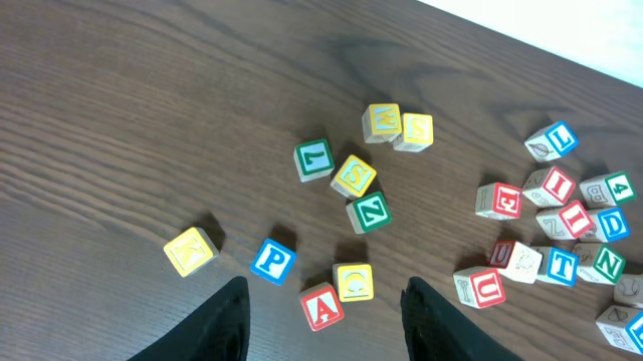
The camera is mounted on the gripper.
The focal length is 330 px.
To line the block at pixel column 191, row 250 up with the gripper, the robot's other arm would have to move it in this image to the right.
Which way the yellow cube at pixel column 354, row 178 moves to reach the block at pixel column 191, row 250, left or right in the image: left.
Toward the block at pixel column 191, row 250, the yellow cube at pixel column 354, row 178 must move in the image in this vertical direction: down.
